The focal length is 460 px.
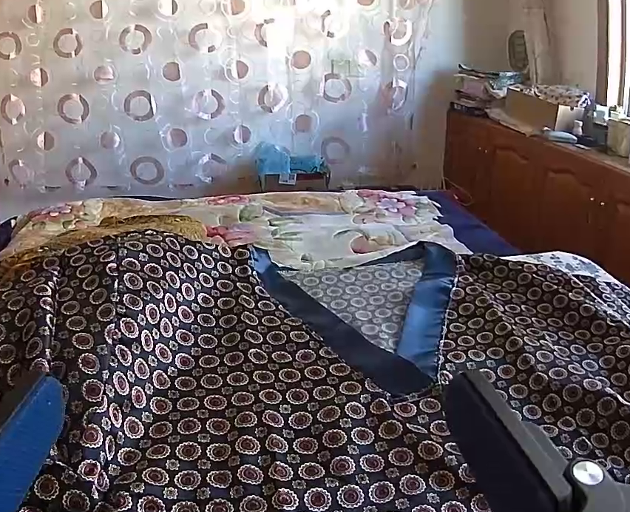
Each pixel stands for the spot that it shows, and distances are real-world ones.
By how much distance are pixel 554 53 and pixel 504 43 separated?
1.169 ft

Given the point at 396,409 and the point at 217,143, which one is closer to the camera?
the point at 396,409

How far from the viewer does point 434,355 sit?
35.8 centimetres

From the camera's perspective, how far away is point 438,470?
0.244 metres

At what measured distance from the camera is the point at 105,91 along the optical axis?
1.788 metres

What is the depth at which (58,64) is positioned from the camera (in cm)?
167.8

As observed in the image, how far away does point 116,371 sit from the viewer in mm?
270

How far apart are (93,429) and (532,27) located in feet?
7.546

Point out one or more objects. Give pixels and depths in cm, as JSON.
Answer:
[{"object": "bed", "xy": [339, 226], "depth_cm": 127.1}, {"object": "patterned garment", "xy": [265, 454], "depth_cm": 25.8}]

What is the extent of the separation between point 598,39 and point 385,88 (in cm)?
106.3

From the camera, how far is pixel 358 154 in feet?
7.116

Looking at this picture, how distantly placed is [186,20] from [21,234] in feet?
4.037

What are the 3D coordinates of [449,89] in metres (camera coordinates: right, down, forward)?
(0.702, -0.831, 2.150)

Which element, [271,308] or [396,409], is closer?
[396,409]

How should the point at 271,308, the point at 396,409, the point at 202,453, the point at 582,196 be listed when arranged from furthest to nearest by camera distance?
the point at 582,196 → the point at 271,308 → the point at 396,409 → the point at 202,453

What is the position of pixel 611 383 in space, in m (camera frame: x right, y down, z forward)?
(0.251, 0.104, 0.314)

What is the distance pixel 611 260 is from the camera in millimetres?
1321

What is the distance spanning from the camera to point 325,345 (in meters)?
0.368
